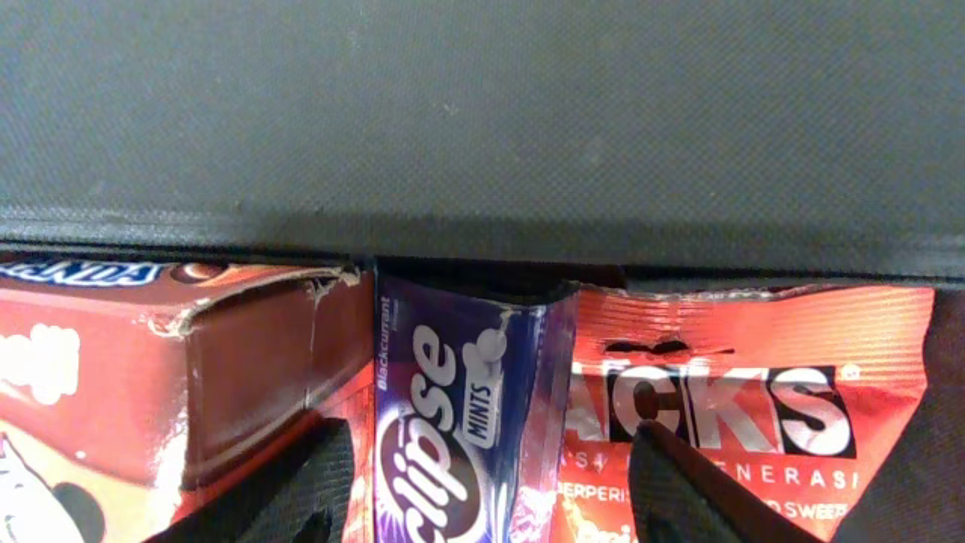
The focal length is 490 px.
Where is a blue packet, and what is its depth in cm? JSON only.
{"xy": [474, 347], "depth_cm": 8.2}
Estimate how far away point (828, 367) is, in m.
0.110
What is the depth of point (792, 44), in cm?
6.9
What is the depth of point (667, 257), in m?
0.064
